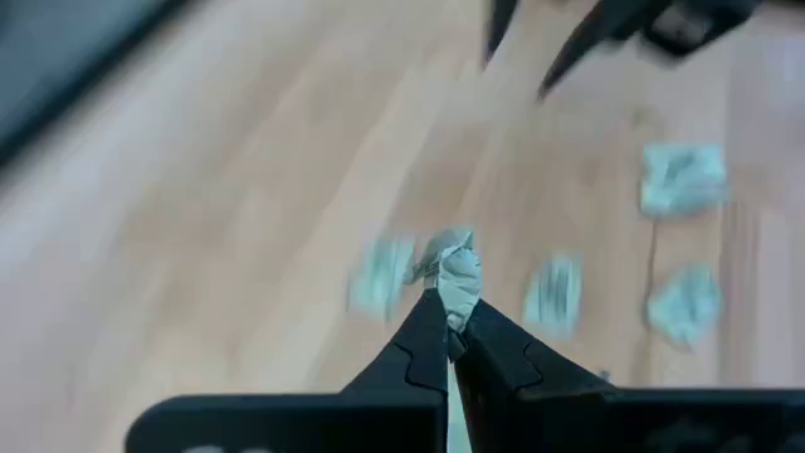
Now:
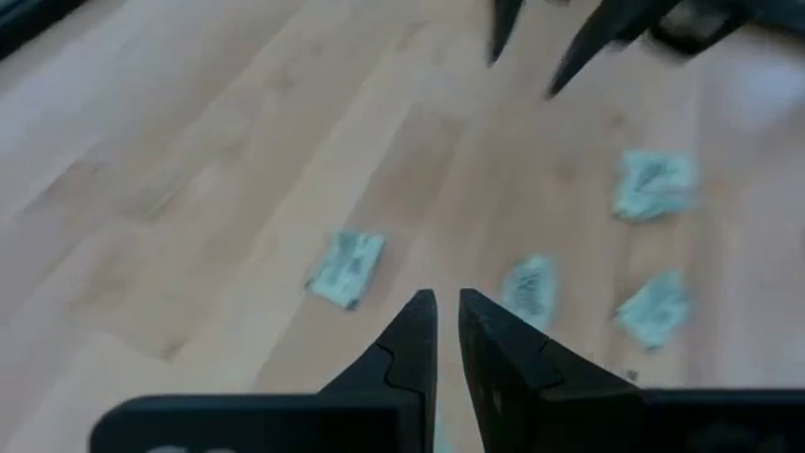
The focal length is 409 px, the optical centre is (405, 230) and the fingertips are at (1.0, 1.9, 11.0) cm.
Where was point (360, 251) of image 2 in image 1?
[393, 261]
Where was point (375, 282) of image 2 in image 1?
[407, 289]
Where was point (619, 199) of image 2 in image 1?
[646, 194]
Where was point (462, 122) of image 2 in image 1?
[483, 132]
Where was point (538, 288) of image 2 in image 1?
[564, 288]
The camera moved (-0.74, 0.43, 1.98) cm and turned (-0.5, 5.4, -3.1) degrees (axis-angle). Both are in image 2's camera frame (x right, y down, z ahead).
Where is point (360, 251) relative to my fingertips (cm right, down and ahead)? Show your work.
In image 1: (393, 261)
Lens distortion: small
Without the rotation = (393, 261) rotated by (0.5, -5.4, 3.1) degrees = (353, 256)
Disparity in x = 353 - 360 = -7 px, too small to triangulate
Depth ~ 26.2 cm
Right of the camera = (x - centre x) * depth / focal length = (360 - 405) * 26.2 / 409 = -2.9 cm
Down from the camera = (y - centre y) * depth / focal length = (251 - 230) * 26.2 / 409 = 1.3 cm
From the fingertips = (right, down, depth) - fingertips = (-2.9, 1.3, 26.2) - (1.0, 1.9, 11.0) = (-3.9, -0.6, 15.2) cm
Is that point where the fingertips would close? no
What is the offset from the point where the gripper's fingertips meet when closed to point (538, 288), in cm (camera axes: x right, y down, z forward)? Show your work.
In image 1: (564, 288)
Lens distortion: small
Without the rotation = (564, 288) rotated by (0.5, -5.4, 3.1) degrees = (518, 290)
Disparity in x = 518 - 538 = -20 px
Pixels from centre = 518 - 405 = 113 px
Depth = (focal length * move right - pixels from centre * move ahead) / disparity = (409 * (-0.74) - 113 * 1.98) / (-20) = (-302.66 - 223.74) / (-20) = -526.4 / (-20) = 26.3 cm
Right of the camera = (x - centre x) * depth / focal length = (538 - 405) * 26.3 / 409 = 8.6 cm
Down from the camera = (y - centre y) * depth / focal length = (288 - 230) * 26.3 / 409 = 3.7 cm
From the fingertips = (right, down, depth) - fingertips = (8.6, 3.7, 26.3) - (1.0, 1.9, 11.0) = (7.6, 1.8, 15.3) cm
Is that point where the fingertips would close? no
